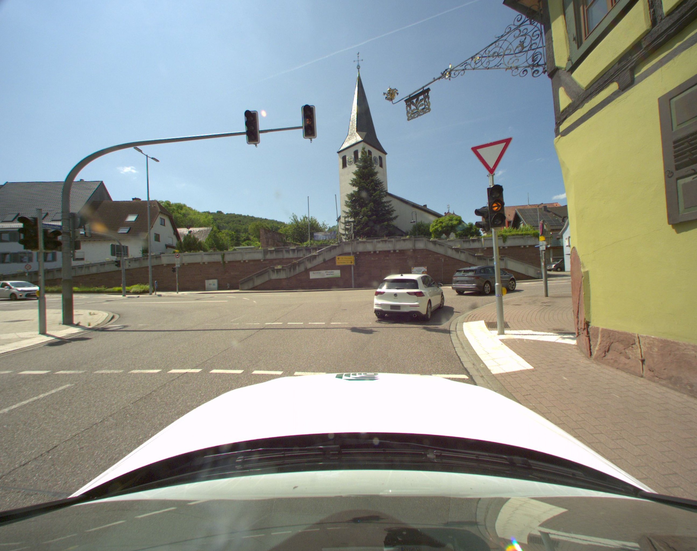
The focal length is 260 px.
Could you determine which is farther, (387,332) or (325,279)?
(325,279)

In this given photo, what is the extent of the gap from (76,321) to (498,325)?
1356 cm

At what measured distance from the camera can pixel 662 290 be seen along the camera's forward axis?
293cm

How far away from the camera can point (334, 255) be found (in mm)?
29339

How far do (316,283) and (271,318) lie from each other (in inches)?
821

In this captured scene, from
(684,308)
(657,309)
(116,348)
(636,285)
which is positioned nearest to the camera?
(684,308)

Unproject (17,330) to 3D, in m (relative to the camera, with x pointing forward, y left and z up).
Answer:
(7.79, 10.02, -1.65)

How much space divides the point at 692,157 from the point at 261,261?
1327 inches

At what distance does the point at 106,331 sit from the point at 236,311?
13.5ft

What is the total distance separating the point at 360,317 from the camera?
8.76m

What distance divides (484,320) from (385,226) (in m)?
27.5

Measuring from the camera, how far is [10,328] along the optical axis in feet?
26.3

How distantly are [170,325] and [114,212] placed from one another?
4471 cm

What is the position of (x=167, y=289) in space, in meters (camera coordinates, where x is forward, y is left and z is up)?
(32.46, 23.08, -1.90)

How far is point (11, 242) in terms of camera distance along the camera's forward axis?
35.5m

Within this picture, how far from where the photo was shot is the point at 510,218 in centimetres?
5250

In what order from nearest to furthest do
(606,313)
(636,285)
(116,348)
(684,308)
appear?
(684,308) → (636,285) → (606,313) → (116,348)

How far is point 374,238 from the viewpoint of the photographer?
3418 centimetres

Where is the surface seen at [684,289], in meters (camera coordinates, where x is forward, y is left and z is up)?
(2.73, -3.47, -0.16)

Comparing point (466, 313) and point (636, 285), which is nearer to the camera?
point (636, 285)

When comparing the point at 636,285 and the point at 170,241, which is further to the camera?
the point at 170,241

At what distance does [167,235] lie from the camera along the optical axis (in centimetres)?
4284

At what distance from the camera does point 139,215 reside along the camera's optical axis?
1543 inches
